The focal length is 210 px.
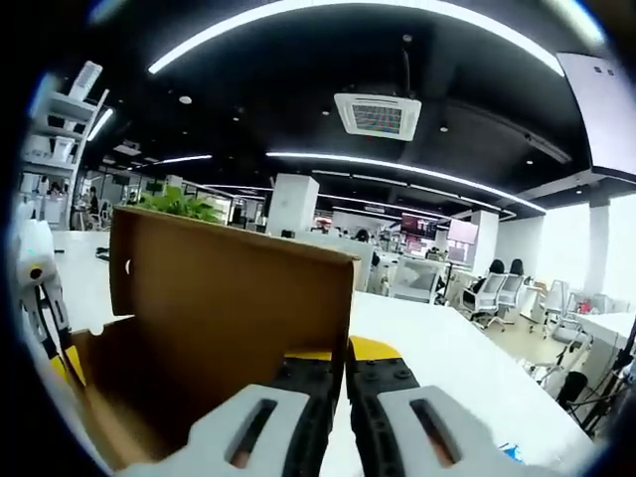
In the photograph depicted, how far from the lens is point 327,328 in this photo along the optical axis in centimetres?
11.0

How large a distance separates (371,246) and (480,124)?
2506 mm

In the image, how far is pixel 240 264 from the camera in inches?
4.78

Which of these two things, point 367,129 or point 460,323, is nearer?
point 460,323

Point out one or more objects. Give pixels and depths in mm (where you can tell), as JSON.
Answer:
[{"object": "white column", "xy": [291, 207], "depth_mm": 5581}, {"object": "green plant", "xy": [179, 204], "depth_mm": 551}, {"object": "dark ceiling", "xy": [298, 60]}, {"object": "air vent", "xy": [378, 114], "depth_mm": 2114}]

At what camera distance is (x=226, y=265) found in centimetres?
12.4

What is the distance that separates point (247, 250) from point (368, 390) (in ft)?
0.327

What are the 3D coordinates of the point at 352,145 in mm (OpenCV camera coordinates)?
(303, -1735, 3463)

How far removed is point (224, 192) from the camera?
16.713ft

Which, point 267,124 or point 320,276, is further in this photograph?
point 267,124

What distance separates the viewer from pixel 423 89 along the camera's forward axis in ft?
5.700

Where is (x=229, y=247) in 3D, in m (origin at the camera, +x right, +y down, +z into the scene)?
(-0.068, 0.004, 0.122)

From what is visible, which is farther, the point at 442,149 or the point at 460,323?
the point at 442,149

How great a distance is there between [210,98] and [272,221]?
12.500 ft

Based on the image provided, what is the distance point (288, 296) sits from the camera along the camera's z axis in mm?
116

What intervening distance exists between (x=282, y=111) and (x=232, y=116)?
0.937m

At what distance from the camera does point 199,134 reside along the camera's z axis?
3.172 meters

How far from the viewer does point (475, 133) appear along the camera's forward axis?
2186mm
